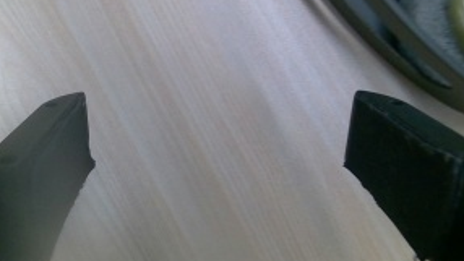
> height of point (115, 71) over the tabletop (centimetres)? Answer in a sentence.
Its height is 0.0 cm.
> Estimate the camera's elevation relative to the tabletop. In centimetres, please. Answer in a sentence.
It's 16.8 cm up.
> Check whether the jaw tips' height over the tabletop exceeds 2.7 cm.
Yes
